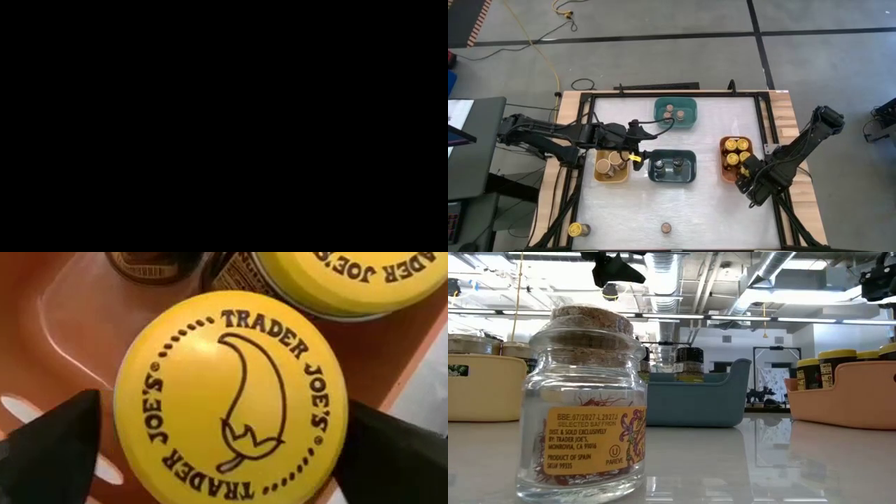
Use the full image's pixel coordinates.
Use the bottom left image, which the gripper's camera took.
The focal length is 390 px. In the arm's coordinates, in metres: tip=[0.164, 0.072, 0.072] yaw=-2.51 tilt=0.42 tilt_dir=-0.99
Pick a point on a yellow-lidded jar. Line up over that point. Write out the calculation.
Yellow-lidded jar: pixel (231, 379)
Going straight down, the gripper lands at: (213, 405)
Error right in the image: about 0.000 m
Error up in the image: about 0.009 m
Image right, in the arm's axes = (cos(yaw), sin(yaw)) = (cos(-2.51), sin(-2.51)) = (-0.807, -0.590)
Image up, in the arm's axes = (-sin(yaw), cos(yaw)) = (0.590, -0.807)
Move = error right * image right + error up * image up = 0.000 * (-0.807, -0.590) + 0.009 * (0.590, -0.807) = (0.005, -0.007) m
New position = tip + move = (0.164, 0.072) + (0.005, -0.007) = (0.169, 0.065) m
Distance to move = sqrt(0.005^2 + (-0.007)^2) = 0.009 m
Lined up to begin with (within 0.02 m)? 0.009 < 0.02, so yes
